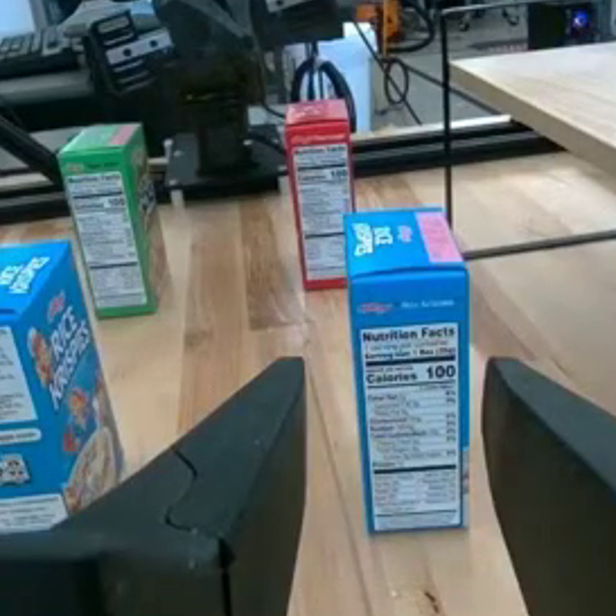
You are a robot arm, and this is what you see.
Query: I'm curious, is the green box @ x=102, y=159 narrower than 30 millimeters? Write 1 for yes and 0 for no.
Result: 0
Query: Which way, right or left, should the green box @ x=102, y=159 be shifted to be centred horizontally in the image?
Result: Right
